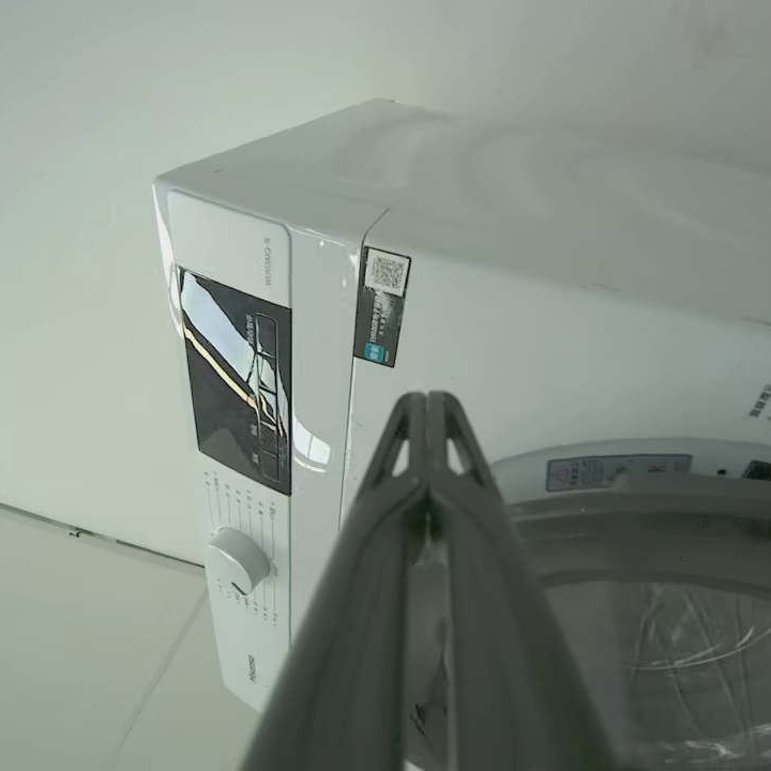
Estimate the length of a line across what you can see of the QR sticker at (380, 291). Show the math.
Actual size ≈ 6.4 cm
Opposite edges: (369, 361), (387, 251)
Size in pixels = √((387 − 369)² + (361 − 251)²) = 111 px
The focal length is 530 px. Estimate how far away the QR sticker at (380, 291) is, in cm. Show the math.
Depth = focal length × actual size / size in pixels = 530 × 6.4 / 111 = 30.6 cm
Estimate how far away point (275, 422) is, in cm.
36.3
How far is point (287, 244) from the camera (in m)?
0.296
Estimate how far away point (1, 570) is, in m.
1.879
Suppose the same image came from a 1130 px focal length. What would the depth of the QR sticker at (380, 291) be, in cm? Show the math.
Depth = focal length × actual size / size in pixels = 1130 × 6.4 / 111 = 65.2 cm
